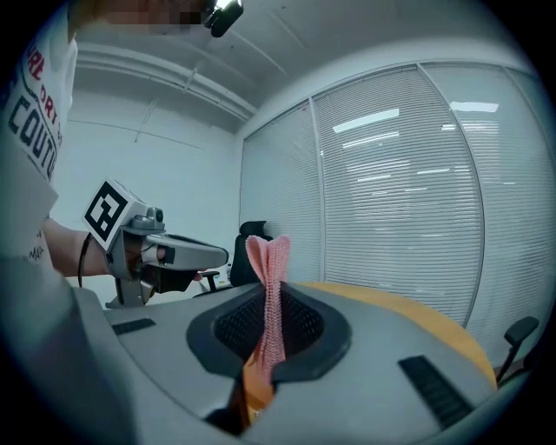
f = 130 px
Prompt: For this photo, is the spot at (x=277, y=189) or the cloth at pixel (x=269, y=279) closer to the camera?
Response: cloth at pixel (x=269, y=279)

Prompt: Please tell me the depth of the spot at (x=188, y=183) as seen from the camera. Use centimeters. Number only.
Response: 141.8

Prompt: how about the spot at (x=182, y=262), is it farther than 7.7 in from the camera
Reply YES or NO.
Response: NO

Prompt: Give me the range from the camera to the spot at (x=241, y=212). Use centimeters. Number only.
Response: 169.3

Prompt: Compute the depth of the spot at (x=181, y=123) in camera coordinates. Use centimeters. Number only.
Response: 129.8

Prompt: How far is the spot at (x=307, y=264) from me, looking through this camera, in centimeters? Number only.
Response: 104.7

